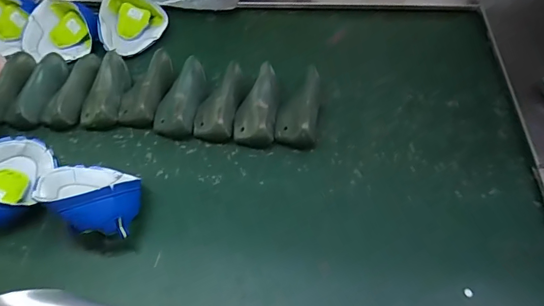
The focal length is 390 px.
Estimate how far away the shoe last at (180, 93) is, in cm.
79.4
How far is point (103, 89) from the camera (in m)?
0.788
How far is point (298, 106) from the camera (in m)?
0.724
